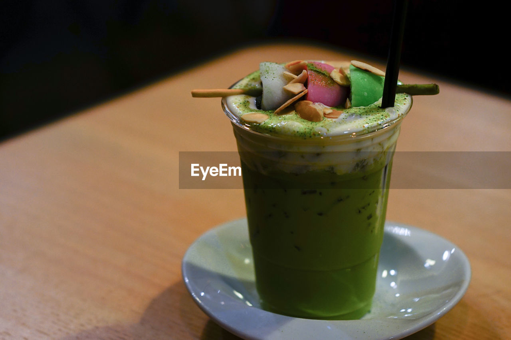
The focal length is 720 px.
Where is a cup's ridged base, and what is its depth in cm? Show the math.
Position in the image: (316, 289)
Opposite edges: (257, 287), (373, 292)
Span in the image = √((373 - 257)² + (292 - 287)²) = 116 px
Real span ≈ 6.3 cm
Distance = focal length × real span / span in the image = 720 × 6.3 / 116 = 39.1 cm
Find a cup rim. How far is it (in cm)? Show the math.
Position in the image: (317, 139)
Opposite edges: (232, 125), (398, 125)
Span in the image = 398 - 232 = 166 px
Real span ≈ 7.6 cm
Distance = focal length × real span / span in the image = 720 × 7.6 / 166 = 33.0 cm
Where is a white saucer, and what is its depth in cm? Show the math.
Position in the image: (394, 304)
Opposite edges: (188, 288), (468, 283)
Span in the image = √((468 - 188)² + (288 - 283)²) = 280 px
Real span ≈ 15.7 cm
Distance = focal length × real span / span in the image = 720 × 15.7 / 280 = 40.4 cm
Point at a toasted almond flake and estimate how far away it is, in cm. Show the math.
Position in the image: (367, 67)
Opposite edges: (351, 61), (384, 74)
Span in the image = √((384 - 351)² + (74 - 61)²) = 35 px
Real span ≈ 1.8 cm
Distance = focal length × real span / span in the image = 720 × 1.8 / 35 = 37.0 cm
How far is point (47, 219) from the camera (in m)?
0.502
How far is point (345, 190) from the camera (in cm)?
35.7
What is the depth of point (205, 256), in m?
0.423
